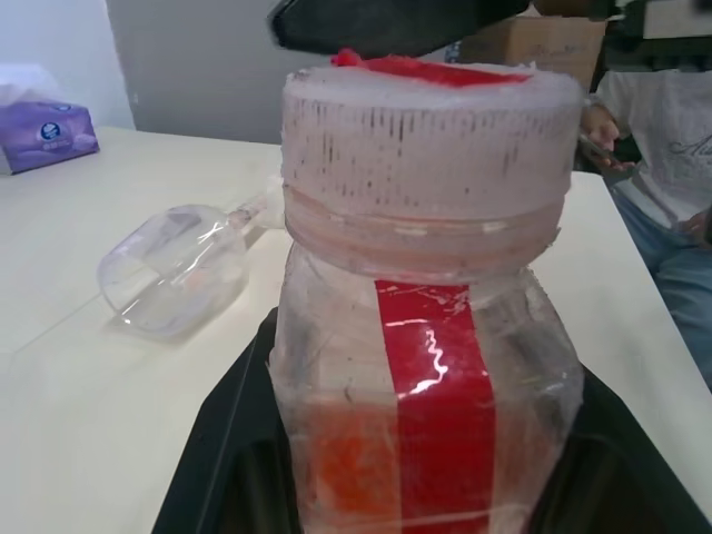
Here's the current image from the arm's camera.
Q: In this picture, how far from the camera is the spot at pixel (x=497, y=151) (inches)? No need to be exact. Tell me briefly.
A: Along the camera's viewing axis, the spot at pixel (x=497, y=151) is 2 inches out.
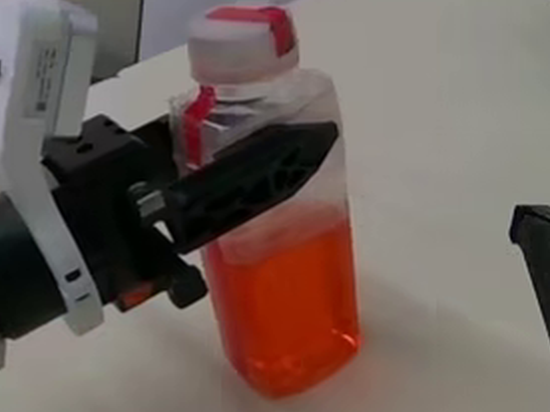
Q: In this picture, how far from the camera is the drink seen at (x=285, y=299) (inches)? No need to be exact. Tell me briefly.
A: Along the camera's viewing axis, the drink seen at (x=285, y=299) is 12 inches out.
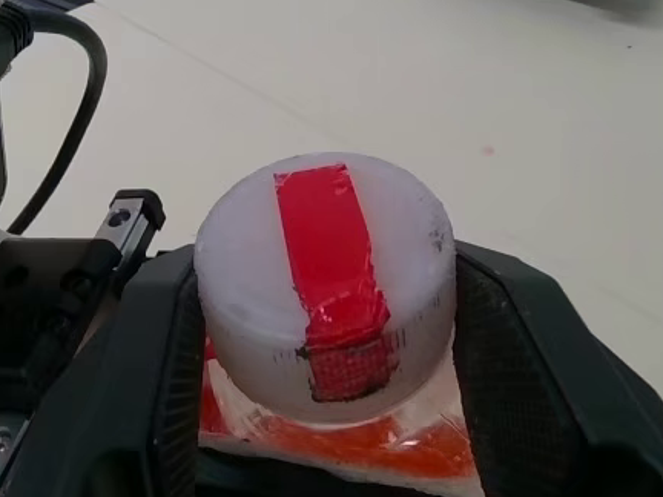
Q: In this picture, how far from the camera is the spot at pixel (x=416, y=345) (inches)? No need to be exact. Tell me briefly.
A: Along the camera's viewing axis, the spot at pixel (x=416, y=345) is 3 inches out.
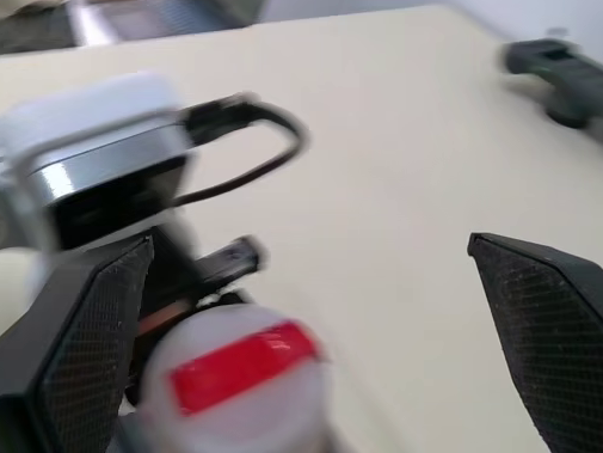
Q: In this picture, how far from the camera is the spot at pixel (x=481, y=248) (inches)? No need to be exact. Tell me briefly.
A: Along the camera's viewing axis, the spot at pixel (x=481, y=248) is 4 inches out.
